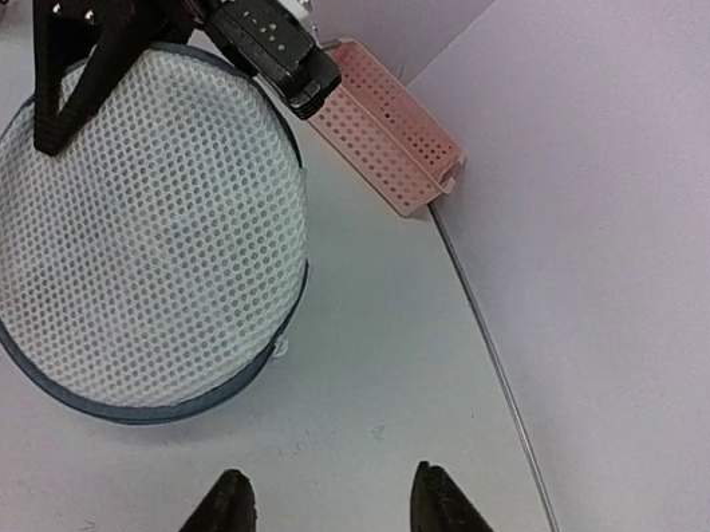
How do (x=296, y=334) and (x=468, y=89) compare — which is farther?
(x=468, y=89)

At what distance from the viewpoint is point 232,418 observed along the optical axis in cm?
34.8

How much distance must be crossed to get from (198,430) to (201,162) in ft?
0.748

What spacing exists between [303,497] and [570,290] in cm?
48.6

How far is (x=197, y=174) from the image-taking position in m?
0.183

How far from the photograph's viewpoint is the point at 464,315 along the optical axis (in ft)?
2.201

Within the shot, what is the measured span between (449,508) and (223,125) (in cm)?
16.3

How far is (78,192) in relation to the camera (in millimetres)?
173

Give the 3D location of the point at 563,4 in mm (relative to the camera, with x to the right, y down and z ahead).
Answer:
(370, -452, 662)

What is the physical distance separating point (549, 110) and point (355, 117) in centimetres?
32.6

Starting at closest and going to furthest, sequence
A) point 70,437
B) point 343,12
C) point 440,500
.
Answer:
point 440,500 < point 70,437 < point 343,12

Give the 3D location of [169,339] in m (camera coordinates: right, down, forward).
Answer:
(-0.079, 0.032, 0.185)

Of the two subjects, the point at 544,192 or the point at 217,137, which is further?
the point at 544,192

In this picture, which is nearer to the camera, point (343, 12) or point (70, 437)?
point (70, 437)

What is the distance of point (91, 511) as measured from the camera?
23.8cm

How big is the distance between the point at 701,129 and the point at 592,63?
0.210 m

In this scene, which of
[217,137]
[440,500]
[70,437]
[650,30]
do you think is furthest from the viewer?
[650,30]

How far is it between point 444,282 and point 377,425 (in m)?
0.292

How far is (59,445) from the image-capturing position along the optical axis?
247mm

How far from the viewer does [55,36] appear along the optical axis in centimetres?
15.7

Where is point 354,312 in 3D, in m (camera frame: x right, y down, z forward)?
(-0.001, 0.052, 0.514)

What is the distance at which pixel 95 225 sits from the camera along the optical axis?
17.6cm

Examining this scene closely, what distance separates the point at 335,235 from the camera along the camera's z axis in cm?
56.5
